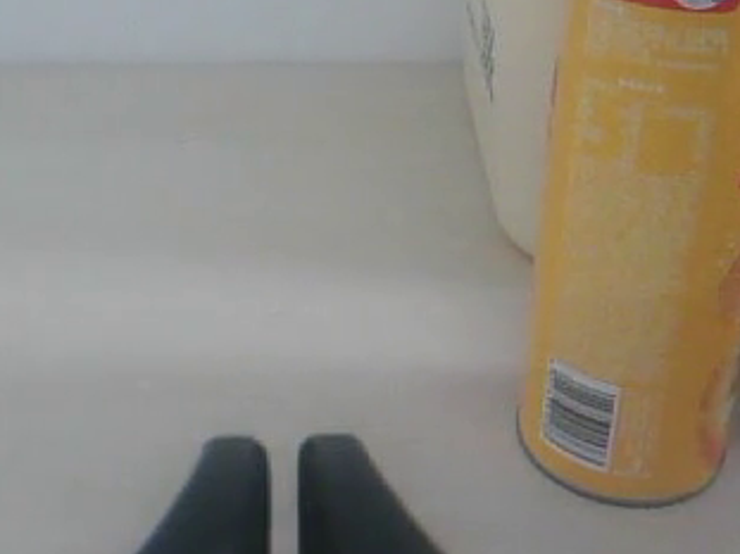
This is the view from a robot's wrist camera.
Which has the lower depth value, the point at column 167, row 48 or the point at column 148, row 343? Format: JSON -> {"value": "point at column 148, row 343"}
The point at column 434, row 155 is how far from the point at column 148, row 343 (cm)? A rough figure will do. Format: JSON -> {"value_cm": 20}
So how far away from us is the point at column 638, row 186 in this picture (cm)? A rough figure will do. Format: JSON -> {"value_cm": 32}
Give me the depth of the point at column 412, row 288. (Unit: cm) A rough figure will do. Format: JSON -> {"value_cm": 48}
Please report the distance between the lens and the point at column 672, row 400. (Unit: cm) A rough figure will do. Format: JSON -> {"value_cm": 35}
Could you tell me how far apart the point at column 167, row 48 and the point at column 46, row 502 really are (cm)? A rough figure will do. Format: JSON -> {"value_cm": 36}
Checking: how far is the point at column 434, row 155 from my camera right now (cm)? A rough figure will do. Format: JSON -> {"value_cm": 58}
